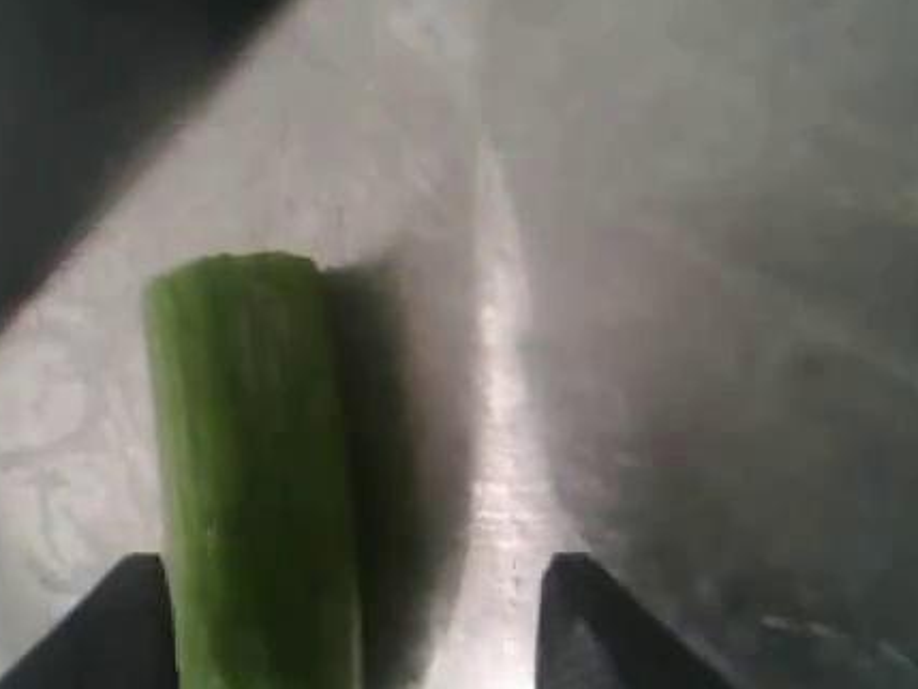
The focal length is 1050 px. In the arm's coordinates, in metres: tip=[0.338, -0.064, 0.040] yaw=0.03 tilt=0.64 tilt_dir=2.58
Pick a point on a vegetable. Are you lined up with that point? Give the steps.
Vegetable: pixel (255, 593)
Spot straight below the gripper: (459, 582)
Error right in the image ≈ -0.015 m
Error up in the image ≈ 0.002 m
Image right, in the arm's axes = (cos(yaw), sin(yaw)) = (cos(0.03), sin(0.03)) = (1.000, 0.030)
Image up, in the arm's axes = (-sin(yaw), cos(yaw)) = (-0.030, 1.000)
Move = error right × image right + error up × image up = -0.015 × (1.000, 0.030) + 0.002 × (-0.030, 1.000) = (-0.015, 0.002) m
Goal = tip + move = (0.338, -0.064) + (-0.015, 0.002) = (0.323, -0.062) m
Length of the move = √((-0.015)² + 0.002²) = 0.015 m
Lined up (within 0.02 m)? 0.015 < 0.02, so yes
